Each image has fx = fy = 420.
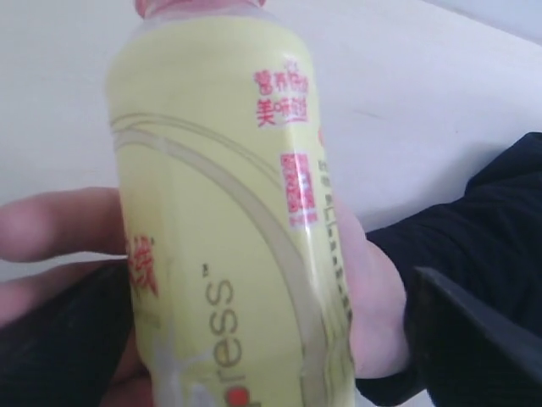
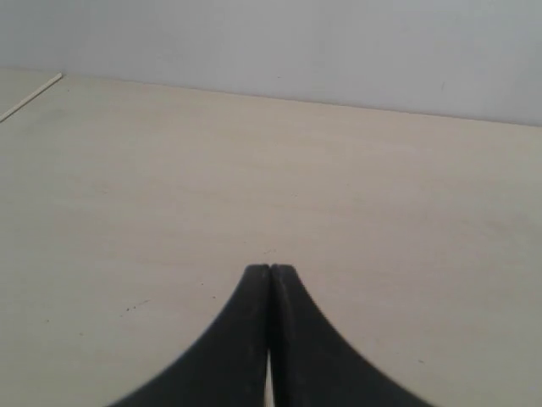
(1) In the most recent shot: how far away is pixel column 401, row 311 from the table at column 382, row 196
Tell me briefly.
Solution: ~158mm
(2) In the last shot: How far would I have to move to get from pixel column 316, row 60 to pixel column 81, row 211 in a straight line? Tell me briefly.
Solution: Around 401mm.
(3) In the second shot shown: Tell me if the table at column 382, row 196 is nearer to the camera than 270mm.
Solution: No.
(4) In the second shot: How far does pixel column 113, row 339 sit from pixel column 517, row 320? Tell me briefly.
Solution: roughly 314mm
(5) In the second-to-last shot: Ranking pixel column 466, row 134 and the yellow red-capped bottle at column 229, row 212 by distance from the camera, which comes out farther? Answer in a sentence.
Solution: The more distant is pixel column 466, row 134.
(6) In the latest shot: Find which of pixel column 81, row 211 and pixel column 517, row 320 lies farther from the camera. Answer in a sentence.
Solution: Pixel column 81, row 211 is deeper.
